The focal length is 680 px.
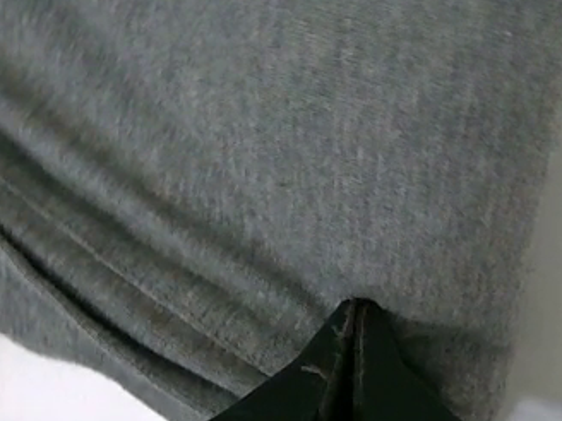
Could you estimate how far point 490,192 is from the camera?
13.0 cm

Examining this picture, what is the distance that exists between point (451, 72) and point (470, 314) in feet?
0.17

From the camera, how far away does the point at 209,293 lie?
0.548 feet

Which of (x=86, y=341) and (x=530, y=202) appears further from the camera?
(x=86, y=341)

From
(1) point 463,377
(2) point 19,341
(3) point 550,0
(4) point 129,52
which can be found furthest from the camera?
(2) point 19,341

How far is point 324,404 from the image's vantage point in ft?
0.29

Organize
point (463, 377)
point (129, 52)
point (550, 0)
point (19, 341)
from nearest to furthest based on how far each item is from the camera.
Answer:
point (550, 0) → point (463, 377) → point (129, 52) → point (19, 341)

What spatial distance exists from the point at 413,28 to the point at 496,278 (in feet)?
0.18

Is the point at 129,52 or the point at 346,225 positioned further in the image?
the point at 129,52

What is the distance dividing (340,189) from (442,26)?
40 mm

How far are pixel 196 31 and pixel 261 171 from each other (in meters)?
0.04

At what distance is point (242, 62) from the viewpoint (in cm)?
15.5

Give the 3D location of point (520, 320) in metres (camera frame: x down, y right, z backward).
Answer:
(0.024, 0.051, -0.136)

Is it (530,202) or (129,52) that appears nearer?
(530,202)

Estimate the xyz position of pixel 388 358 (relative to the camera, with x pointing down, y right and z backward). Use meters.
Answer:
(0.024, 0.017, -0.105)

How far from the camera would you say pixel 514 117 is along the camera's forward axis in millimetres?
126

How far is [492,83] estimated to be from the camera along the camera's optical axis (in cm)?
12.6

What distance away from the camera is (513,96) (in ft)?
0.41

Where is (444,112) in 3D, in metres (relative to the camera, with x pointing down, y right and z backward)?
(-0.020, 0.033, -0.130)

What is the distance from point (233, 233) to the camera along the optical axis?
162mm

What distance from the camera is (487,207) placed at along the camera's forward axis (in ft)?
0.43

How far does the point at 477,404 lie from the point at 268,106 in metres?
0.08

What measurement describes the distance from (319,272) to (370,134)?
1.33 inches
